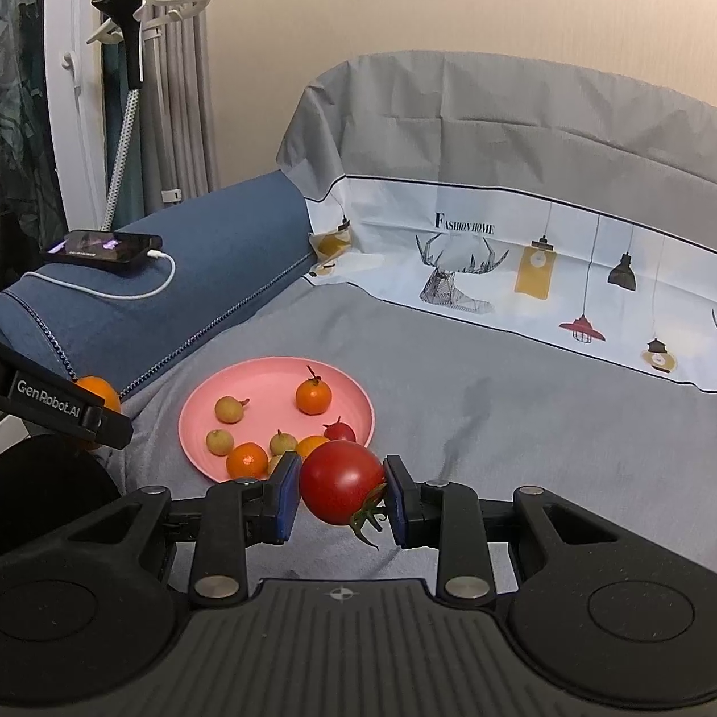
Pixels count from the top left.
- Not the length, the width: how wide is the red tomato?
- Something like 0.9 inches.
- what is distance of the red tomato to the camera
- I'd estimate 5.0 inches.
